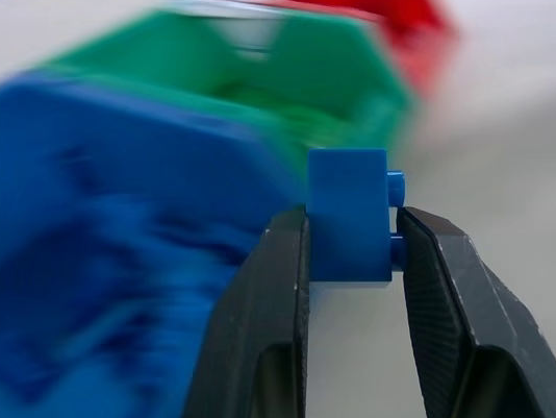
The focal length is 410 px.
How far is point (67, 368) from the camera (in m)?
0.160
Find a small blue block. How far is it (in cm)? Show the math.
Pixel: (352, 191)
Endpoints: (355, 149), (355, 281)
Span in the image = 281 - 149 = 132 px
Actual span ≈ 3.0 cm
Depth = focal length × actual span / span in the image = 410 × 3.0 / 132 = 9.3 cm
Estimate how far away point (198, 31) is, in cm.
26.3
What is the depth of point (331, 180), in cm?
9.4
